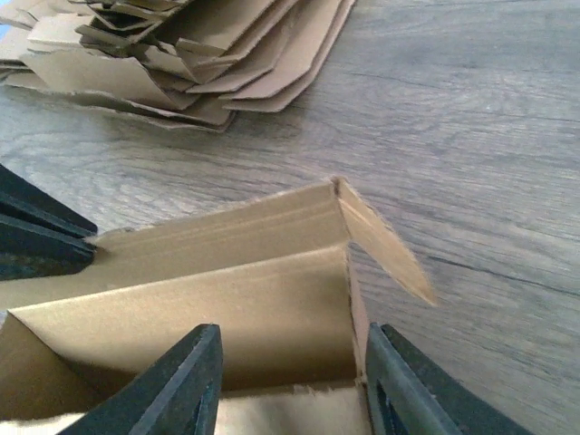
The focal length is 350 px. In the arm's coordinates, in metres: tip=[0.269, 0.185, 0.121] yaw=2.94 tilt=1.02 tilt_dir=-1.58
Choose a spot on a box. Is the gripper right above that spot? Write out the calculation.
Box: pixel (227, 281)
Where the gripper would land: (357, 388)
Error right in the picture ≈ -0.039 m
Error up in the picture ≈ 0.034 m
Picture right, in the arm's axes = (cos(yaw), sin(yaw)) = (cos(2.94), sin(2.94)) = (-0.980, 0.200)
Picture up, in the arm's axes = (-sin(yaw), cos(yaw)) = (-0.200, -0.980)
Move = error right * picture right + error up * picture up = -0.039 * (-0.980, 0.200) + 0.034 * (-0.200, -0.980) = (0.031, -0.041) m
New position = tip + move = (0.269, 0.185) + (0.031, -0.041) = (0.300, 0.144) m
Length of the move = sqrt(0.031^2 + (-0.041)^2) = 0.051 m
Lined up (within 0.02 m)? 0.051 >= 0.02, so no
